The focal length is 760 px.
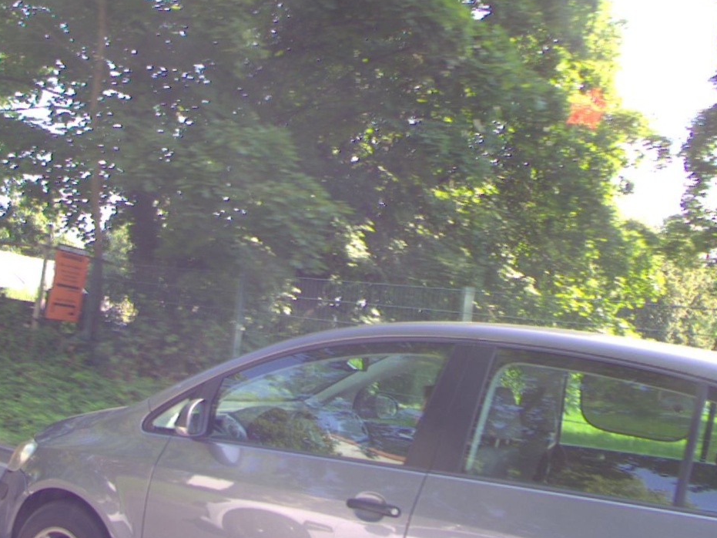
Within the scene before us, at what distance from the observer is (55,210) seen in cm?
1209

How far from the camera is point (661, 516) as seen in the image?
3.53 meters

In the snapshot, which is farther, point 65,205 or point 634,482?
point 65,205

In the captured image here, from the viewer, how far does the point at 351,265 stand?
14.2 meters

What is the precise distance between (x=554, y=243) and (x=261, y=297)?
321 inches

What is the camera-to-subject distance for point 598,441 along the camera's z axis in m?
2.65

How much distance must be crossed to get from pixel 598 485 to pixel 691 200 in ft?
56.8

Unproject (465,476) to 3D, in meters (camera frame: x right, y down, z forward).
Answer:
(0.53, 1.01, 3.90)

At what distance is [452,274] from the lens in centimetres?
1120

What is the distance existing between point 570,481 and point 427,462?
4.90 feet

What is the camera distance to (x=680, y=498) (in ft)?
11.1

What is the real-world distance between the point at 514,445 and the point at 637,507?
1.22 metres

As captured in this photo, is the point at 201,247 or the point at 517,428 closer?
the point at 517,428

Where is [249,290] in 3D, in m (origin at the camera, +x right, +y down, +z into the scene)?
(-1.29, 0.24, 8.80)

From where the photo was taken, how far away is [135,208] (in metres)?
12.1

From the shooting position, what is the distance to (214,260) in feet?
29.2

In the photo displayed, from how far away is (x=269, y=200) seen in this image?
7728 millimetres

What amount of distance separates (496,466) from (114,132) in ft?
21.7

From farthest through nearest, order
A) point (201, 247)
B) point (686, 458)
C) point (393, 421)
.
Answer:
point (201, 247)
point (393, 421)
point (686, 458)

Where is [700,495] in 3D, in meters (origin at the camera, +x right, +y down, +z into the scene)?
(1.48, 0.96, 3.49)

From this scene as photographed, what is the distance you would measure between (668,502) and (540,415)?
4.42 feet

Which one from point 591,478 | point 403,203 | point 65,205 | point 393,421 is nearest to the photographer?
point 591,478

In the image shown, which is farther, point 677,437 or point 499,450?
point 677,437
